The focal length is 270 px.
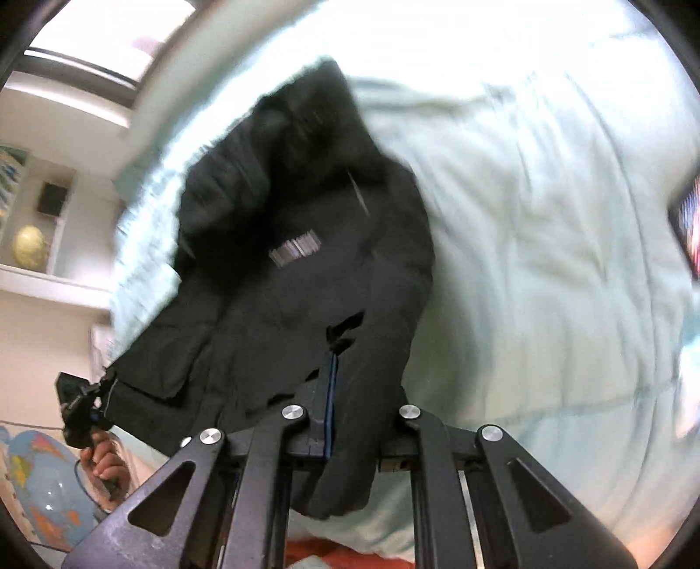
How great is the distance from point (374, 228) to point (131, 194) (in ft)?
4.375

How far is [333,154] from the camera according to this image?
1.015 ft

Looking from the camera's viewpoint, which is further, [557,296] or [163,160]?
[163,160]

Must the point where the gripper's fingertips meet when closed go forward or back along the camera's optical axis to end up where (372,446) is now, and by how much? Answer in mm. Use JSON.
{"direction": "back", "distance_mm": 61}

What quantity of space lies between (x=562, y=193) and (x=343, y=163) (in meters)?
0.246

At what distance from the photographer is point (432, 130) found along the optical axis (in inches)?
10.50

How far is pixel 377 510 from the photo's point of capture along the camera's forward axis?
0.213 metres

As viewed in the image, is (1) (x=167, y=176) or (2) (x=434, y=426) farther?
(1) (x=167, y=176)

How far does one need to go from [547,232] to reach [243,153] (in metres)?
0.387

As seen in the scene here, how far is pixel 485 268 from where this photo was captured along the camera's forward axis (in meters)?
0.224

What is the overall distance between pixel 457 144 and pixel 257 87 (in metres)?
0.563

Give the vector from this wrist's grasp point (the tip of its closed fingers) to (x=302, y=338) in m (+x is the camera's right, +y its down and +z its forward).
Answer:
(-0.052, 0.014, 0.163)

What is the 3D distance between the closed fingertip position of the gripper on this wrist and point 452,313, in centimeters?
13.8

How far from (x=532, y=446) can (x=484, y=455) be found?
0.188 m

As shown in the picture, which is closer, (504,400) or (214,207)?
(504,400)

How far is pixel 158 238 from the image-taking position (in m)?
0.663

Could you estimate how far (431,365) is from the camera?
0.227 metres

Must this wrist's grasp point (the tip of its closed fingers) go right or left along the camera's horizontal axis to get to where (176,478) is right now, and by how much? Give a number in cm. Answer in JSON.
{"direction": "left", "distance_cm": 4.4}

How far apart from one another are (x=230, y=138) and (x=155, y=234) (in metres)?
0.552

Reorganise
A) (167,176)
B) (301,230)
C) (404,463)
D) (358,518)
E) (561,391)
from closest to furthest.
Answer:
(404,463), (561,391), (358,518), (301,230), (167,176)

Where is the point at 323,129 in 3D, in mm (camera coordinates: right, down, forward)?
(-33, -218, 315)

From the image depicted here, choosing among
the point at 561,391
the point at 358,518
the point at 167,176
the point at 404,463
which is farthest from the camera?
the point at 167,176

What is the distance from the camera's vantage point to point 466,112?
241mm

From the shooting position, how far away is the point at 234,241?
0.379 m

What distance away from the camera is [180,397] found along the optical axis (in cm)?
34.1

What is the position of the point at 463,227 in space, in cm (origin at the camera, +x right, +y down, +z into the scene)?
(11.0, -6.2, 23.9)

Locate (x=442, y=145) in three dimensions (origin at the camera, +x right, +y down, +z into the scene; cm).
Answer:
(10.5, -16.4, 25.8)
